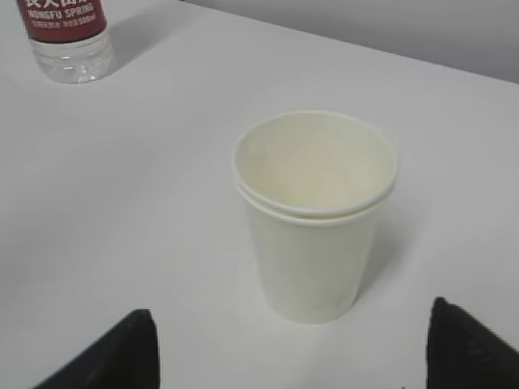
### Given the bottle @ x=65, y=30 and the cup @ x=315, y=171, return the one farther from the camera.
The bottle

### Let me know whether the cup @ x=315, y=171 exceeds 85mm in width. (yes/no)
No

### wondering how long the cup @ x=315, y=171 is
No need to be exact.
~104mm

